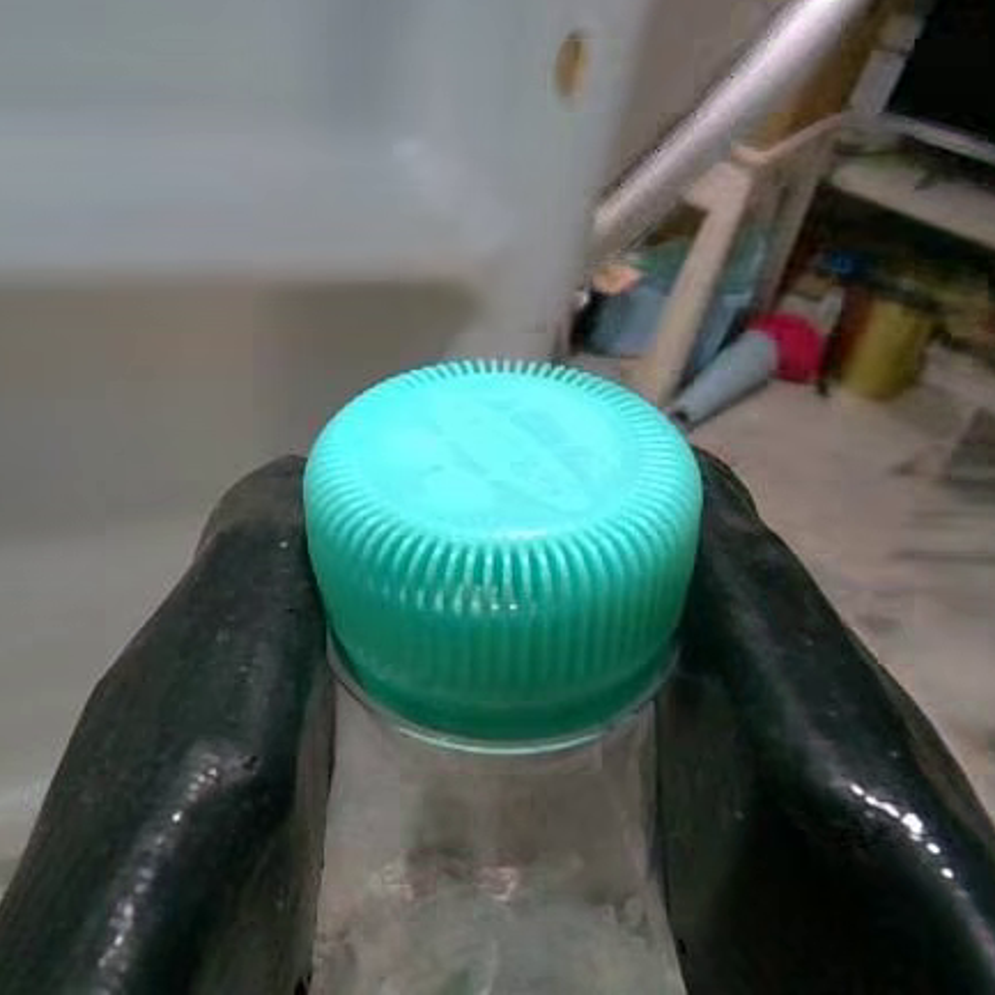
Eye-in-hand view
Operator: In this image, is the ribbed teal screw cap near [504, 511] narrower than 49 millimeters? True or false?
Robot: true
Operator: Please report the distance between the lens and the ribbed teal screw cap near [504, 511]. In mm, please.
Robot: 66 millimeters.
